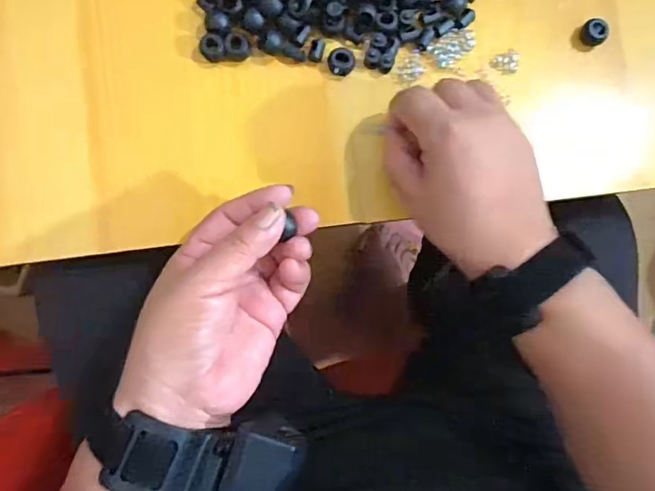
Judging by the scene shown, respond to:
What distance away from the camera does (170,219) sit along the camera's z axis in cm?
33.1

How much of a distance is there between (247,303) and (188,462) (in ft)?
0.28

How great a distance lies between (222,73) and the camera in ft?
1.09

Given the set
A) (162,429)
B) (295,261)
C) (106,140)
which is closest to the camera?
(162,429)

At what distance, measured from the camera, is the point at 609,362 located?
9.76 inches

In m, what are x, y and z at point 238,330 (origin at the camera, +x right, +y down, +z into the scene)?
(-0.049, 0.046, 0.283)

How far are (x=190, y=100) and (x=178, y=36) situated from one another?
0.04 metres

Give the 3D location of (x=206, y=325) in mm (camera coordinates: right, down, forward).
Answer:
(-58, 38, 249)

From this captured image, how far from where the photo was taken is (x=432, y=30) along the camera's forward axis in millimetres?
331

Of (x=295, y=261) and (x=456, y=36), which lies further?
(x=456, y=36)

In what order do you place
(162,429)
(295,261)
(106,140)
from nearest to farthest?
(162,429)
(295,261)
(106,140)

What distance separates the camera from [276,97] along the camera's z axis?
0.34m

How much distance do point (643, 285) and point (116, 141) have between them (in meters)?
0.89

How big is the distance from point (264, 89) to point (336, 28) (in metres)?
0.06

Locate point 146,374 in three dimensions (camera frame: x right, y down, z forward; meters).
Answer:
(-0.086, 0.061, 0.248)

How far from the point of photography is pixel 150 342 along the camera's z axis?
252 millimetres

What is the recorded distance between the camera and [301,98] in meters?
0.33

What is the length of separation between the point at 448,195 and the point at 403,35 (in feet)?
0.43

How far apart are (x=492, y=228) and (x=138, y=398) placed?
19.3cm

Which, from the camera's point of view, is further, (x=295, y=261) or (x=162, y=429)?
(x=295, y=261)

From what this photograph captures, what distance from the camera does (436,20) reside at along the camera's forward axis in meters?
0.33

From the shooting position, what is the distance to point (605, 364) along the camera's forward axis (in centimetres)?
24.8

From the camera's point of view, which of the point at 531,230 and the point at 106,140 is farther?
the point at 106,140
